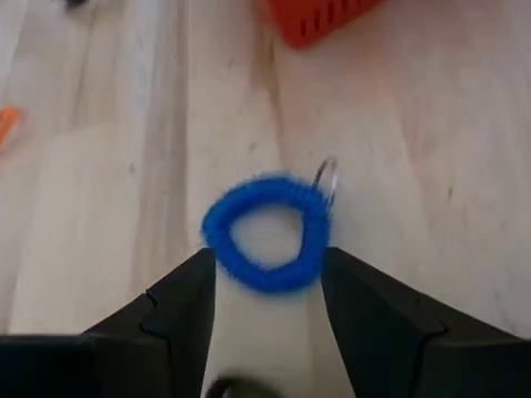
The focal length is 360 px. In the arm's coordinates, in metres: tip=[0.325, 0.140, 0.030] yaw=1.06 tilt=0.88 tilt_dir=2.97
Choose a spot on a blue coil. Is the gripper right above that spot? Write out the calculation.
Blue coil: pixel (269, 189)
Going straight down, the gripper lands at: (283, 275)
Error right in the image ≈ -0.003 m
Error up in the image ≈ 0.034 m
Image right, in the arm's axes = (cos(yaw), sin(yaw)) = (cos(1.06), sin(1.06)) = (0.489, 0.872)
Image up, in the arm's axes = (-sin(yaw), cos(yaw)) = (-0.872, 0.489)
Move = error right × image right + error up × image up = -0.003 × (0.489, 0.872) + 0.034 × (-0.872, 0.489) = (-0.031, 0.014) m
New position = tip + move = (0.325, 0.140) + (-0.031, 0.014) = (0.294, 0.154) m
Distance to move = √((-0.031)² + 0.014²) = 0.034 m
Lined up (within 0.02 m)? 0.034 ≥ 0.02, so no
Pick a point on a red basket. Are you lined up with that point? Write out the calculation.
Red basket: pixel (305, 18)
Going straight down, the gripper lands at: (283, 275)
Error right in the image ≈ 0.020 m
Error up in the image ≈ 0.107 m
Image right, in the arm's axes = (cos(yaw), sin(yaw)) = (cos(1.06), sin(1.06)) = (0.489, 0.872)
Image up, in the arm's axes = (-sin(yaw), cos(yaw)) = (-0.872, 0.489)
Move = error right × image right + error up × image up = 0.020 × (0.489, 0.872) + 0.107 × (-0.872, 0.489) = (-0.084, 0.070) m
New position = tip + move = (0.325, 0.140) + (-0.084, 0.070) = (0.241, 0.210) m
Distance to move = √((-0.084)² + 0.070²) = 0.109 m
Lined up (within 0.02 m)? 0.109 ≥ 0.02, so no
